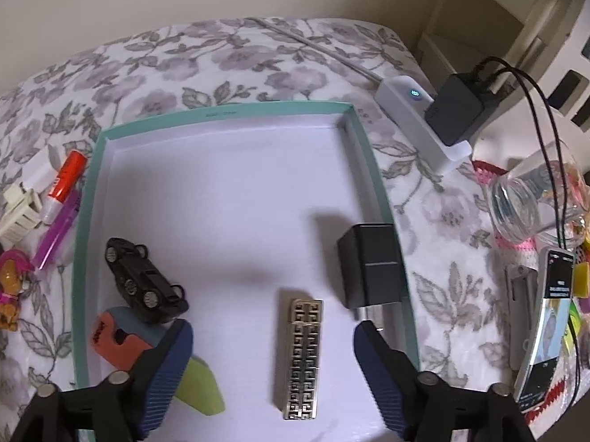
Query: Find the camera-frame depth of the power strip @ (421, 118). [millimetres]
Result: 215 millimetres.
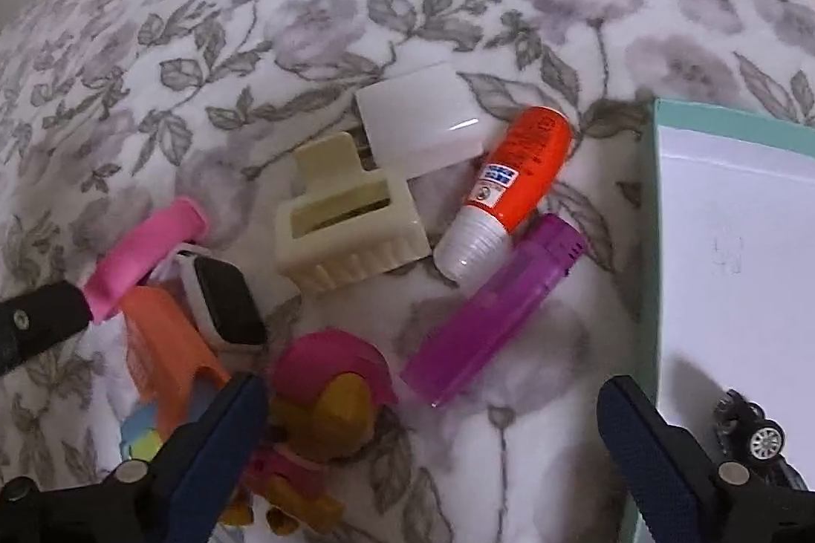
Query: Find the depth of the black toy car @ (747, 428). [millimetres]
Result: 101 millimetres.
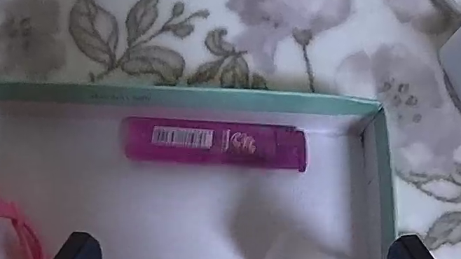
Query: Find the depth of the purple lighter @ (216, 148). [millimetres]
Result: 187 millimetres.
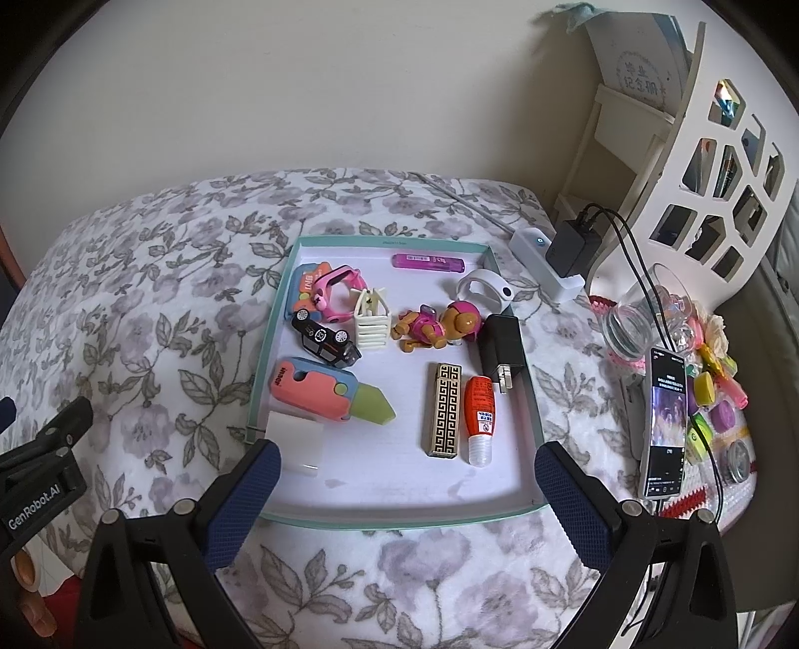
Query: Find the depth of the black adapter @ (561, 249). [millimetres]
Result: 317 millimetres.
